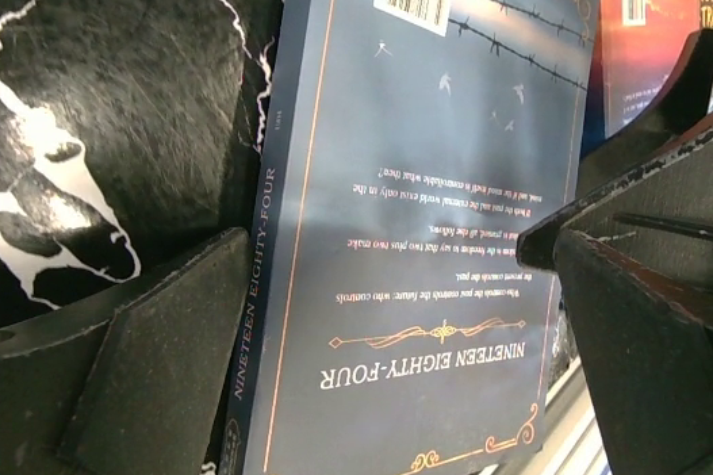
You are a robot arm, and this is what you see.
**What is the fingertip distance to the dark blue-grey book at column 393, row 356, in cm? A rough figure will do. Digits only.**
5

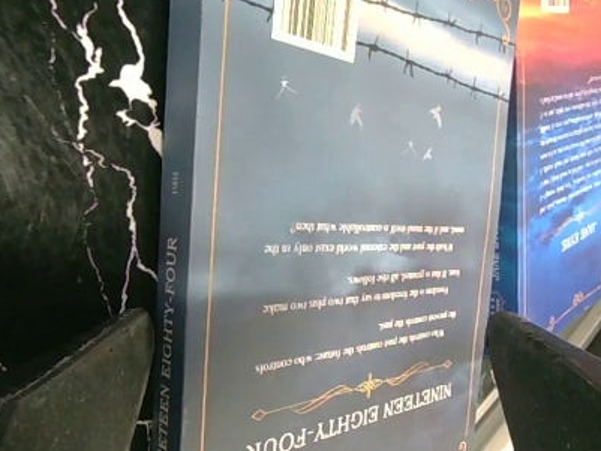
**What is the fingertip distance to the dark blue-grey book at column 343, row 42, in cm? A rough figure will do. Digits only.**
8

